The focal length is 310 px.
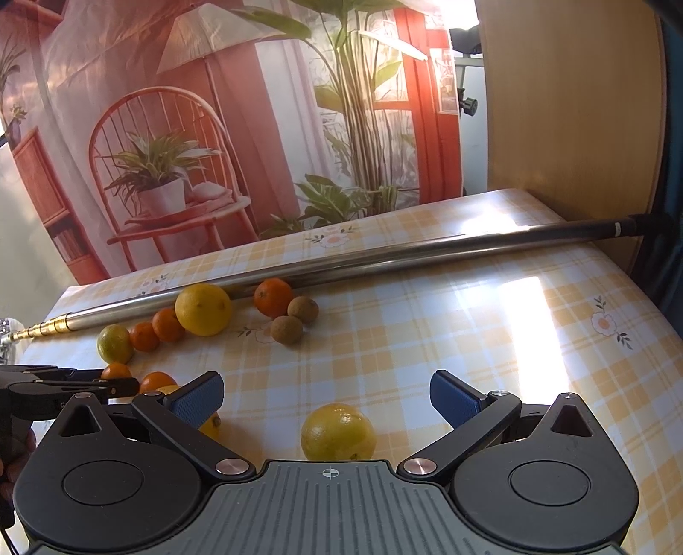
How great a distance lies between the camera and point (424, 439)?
197mm

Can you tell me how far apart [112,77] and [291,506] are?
33.39 inches

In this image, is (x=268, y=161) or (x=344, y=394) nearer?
(x=344, y=394)

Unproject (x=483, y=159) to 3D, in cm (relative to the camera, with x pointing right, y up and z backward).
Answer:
(37.4, 33.5, -64.8)

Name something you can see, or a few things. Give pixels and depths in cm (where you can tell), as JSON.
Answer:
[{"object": "wooden panel", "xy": [572, 107]}, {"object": "yellow lemon", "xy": [338, 431], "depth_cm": 17.2}]

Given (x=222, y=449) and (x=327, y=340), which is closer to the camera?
(x=222, y=449)

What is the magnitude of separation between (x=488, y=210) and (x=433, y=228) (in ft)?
0.327

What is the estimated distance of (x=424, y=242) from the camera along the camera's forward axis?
1.054 feet

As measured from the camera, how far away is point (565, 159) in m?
0.363

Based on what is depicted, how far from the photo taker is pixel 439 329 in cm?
26.6

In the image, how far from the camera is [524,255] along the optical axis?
0.311 meters

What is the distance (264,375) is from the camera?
0.271 meters

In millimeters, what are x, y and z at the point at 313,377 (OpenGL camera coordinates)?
(-12, -65, -259)

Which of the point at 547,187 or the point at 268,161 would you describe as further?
the point at 268,161

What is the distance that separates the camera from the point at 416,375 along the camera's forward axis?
0.238 m

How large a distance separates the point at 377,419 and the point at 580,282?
0.259 m

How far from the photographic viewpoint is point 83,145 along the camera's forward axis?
57.5 cm

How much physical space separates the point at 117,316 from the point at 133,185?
0.484m
